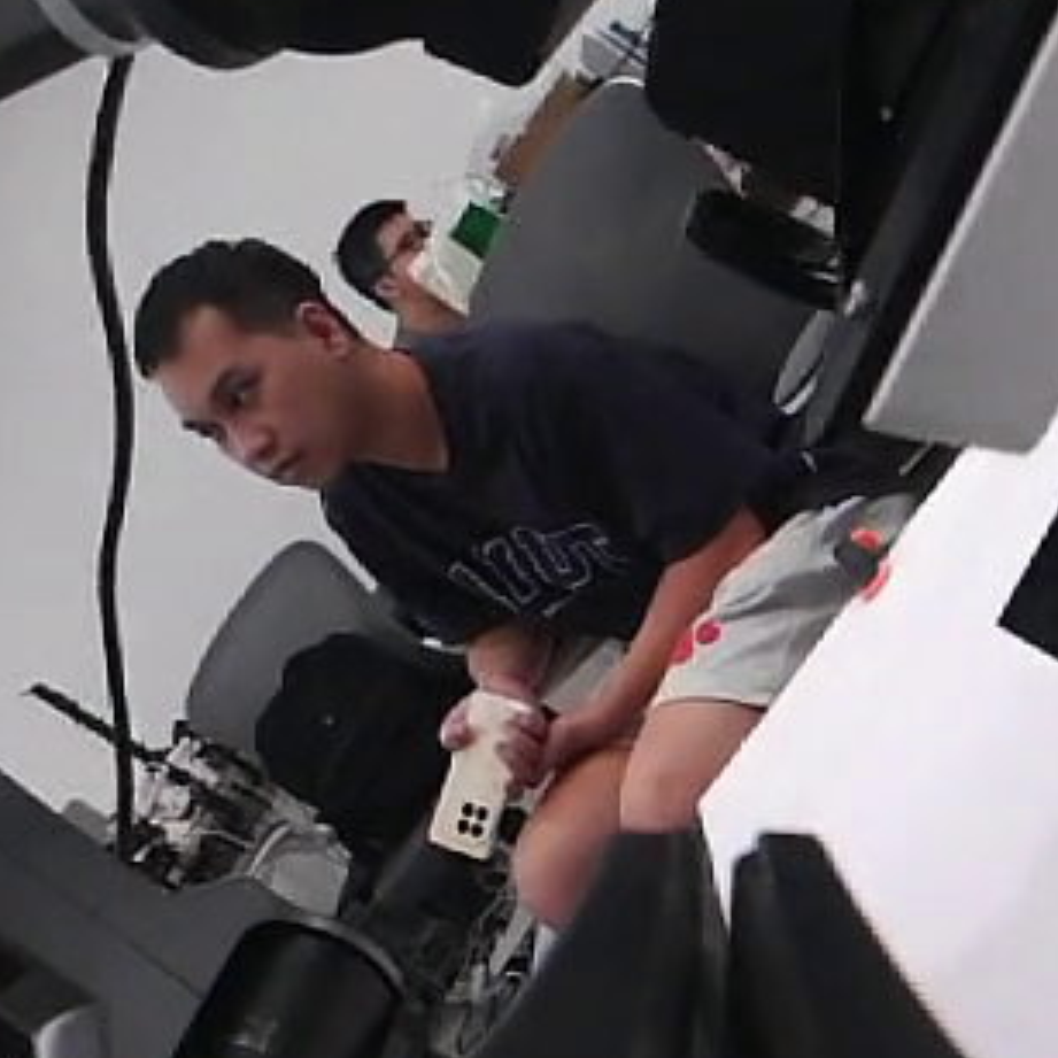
What's the distance to the sleeve at (635, 429) from the camera position in cm? Digits only. -> 184
How wide is the sleeve at (635, 429) from the gripper's point of view in cm? Digits only. -> 19
Please estimate the real-world length of the sleeve at (635, 429), taking its longest visible dimension. In cm, please. Digits only. -> 29
